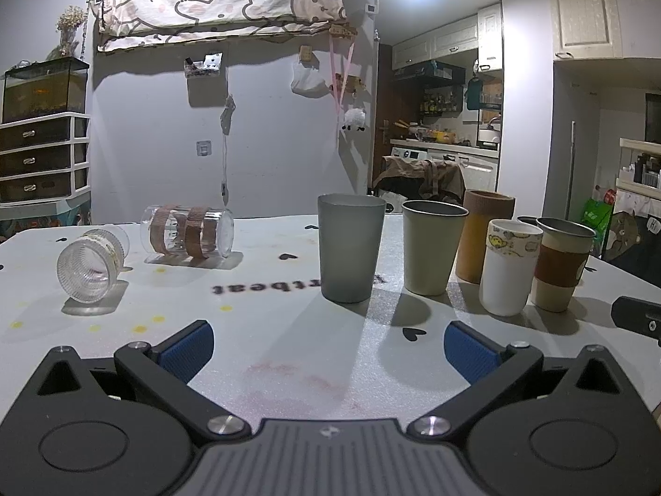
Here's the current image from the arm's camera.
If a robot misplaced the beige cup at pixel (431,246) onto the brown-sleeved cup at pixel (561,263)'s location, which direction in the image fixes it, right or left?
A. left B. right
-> A
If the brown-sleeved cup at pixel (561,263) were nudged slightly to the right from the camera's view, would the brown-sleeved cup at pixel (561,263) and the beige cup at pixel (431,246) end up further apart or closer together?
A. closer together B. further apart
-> B
